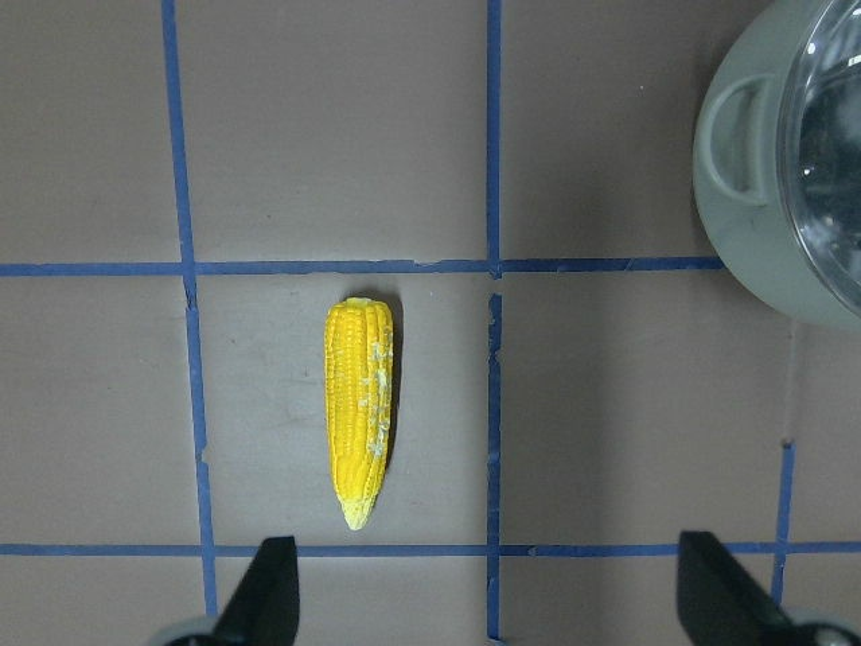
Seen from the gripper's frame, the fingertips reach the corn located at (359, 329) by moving 6.6 cm left, 2.4 cm up and 29.2 cm forward.
